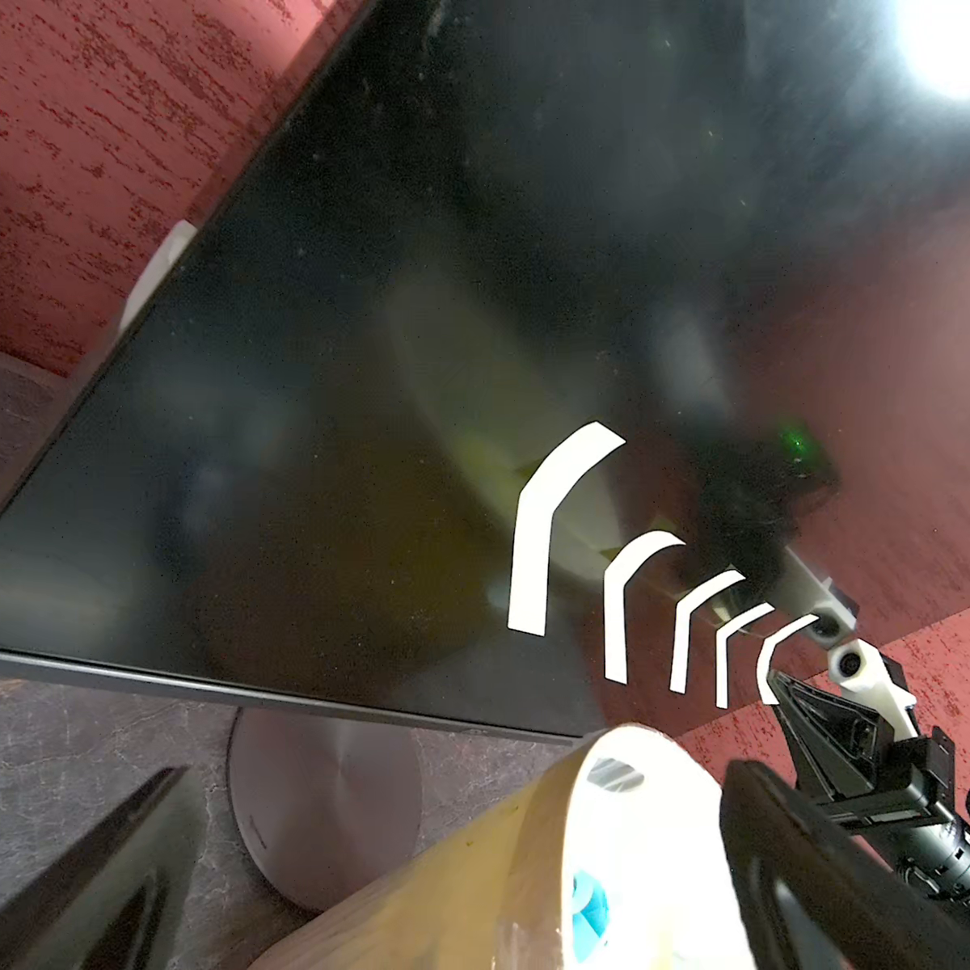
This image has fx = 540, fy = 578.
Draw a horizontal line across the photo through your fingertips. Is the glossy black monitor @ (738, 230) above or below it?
The glossy black monitor @ (738, 230) appears above the fingertips in the photo.

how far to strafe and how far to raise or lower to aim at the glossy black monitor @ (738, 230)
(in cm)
I'd say 6.7 centimetres right and 7.9 centimetres up.

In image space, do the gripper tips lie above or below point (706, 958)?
In the picture, the gripper tips are above point (706, 958).

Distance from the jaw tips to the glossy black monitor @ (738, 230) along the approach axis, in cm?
Estimated 8.1 centimetres.

